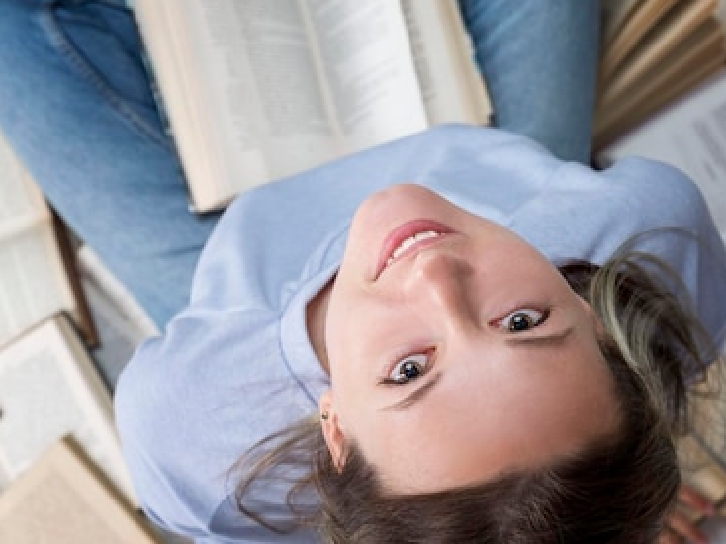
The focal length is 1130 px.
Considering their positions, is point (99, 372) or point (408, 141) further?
point (99, 372)

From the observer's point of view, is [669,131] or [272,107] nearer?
[272,107]

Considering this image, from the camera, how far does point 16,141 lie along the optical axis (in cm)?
119

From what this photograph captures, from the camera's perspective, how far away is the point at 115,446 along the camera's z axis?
132cm

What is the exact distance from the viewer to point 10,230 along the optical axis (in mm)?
1363

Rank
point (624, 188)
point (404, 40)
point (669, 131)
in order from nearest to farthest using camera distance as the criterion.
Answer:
point (624, 188), point (404, 40), point (669, 131)

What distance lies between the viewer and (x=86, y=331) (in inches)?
53.2

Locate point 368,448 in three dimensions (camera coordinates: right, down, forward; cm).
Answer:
(0, 11, 68)

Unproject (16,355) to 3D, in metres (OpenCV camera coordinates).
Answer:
(-0.41, 0.10, 1.34)

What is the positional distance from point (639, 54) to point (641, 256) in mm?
501

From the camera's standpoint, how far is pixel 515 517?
26.2 inches

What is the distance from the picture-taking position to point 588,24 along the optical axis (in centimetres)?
119

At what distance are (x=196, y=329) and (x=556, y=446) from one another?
0.38 meters

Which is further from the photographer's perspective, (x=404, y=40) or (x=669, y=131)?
(x=669, y=131)

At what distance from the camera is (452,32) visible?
1135 millimetres

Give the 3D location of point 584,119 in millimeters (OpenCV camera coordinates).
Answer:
(233, -160, 1187)

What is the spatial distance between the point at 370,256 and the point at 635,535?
25cm

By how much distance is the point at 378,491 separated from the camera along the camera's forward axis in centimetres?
69

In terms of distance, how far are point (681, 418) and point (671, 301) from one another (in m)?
0.11

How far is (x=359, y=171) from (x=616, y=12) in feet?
1.37

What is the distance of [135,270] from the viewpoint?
1.18 metres

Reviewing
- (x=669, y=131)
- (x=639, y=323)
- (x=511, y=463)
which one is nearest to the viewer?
(x=511, y=463)

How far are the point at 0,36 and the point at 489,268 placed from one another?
0.70 metres
